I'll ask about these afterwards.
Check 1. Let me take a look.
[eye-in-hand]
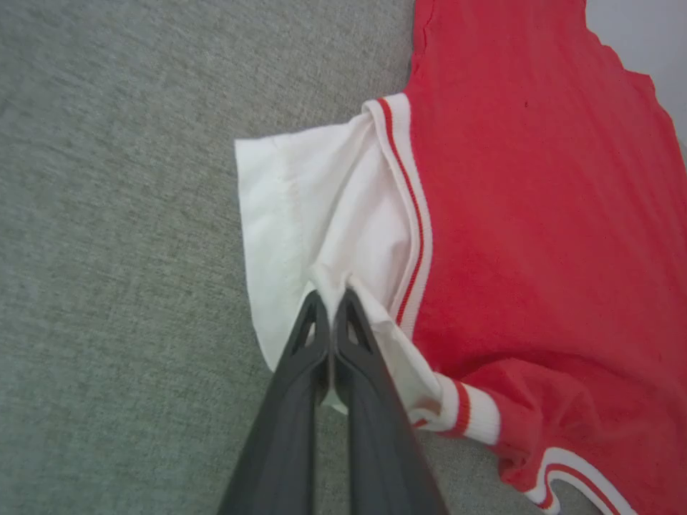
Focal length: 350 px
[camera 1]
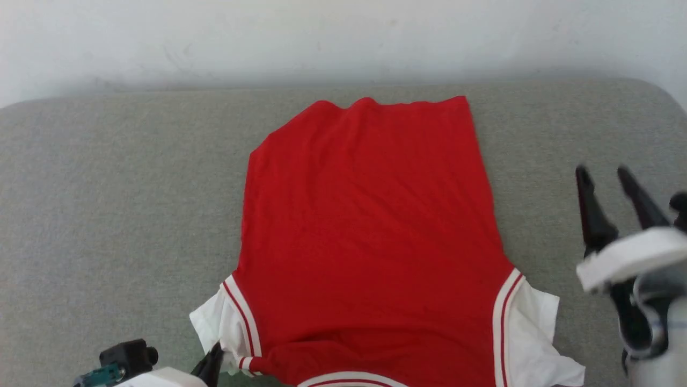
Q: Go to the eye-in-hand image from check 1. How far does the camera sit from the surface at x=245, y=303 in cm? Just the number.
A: 11.6
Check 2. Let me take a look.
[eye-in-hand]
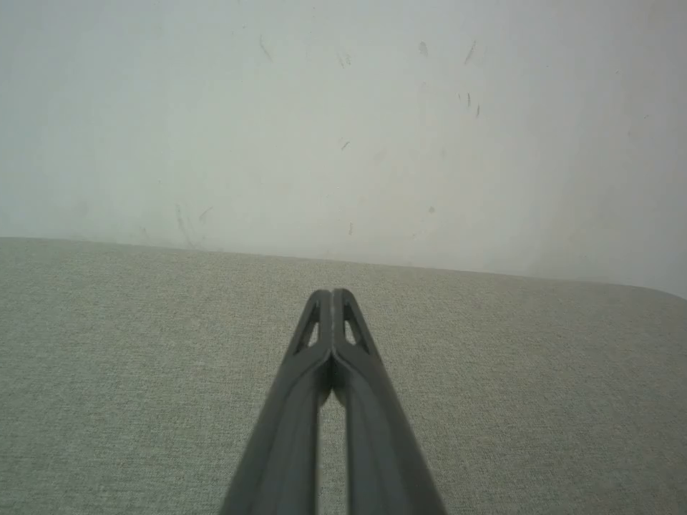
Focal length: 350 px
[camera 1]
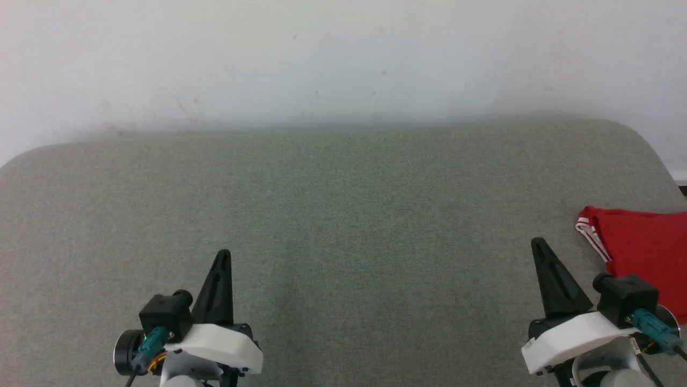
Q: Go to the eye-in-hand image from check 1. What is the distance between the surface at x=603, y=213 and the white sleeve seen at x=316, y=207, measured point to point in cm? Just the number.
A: 19.2
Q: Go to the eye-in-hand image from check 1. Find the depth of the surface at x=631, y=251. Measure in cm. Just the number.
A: 22.1
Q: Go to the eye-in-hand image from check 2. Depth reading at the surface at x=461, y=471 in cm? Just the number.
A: 21.2
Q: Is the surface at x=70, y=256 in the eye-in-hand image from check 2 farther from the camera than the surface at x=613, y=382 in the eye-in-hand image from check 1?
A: Yes.
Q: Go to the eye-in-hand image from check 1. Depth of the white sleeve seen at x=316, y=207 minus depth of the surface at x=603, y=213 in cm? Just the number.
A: -9.3
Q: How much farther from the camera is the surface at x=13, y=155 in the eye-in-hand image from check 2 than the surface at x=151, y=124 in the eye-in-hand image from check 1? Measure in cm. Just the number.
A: 37.1
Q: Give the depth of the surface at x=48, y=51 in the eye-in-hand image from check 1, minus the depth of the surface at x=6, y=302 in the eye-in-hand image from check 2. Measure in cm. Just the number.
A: -19.3
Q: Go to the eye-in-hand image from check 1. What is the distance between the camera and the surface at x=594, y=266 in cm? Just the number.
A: 20.1
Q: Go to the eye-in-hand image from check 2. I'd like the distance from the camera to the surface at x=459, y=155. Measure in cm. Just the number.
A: 53.4
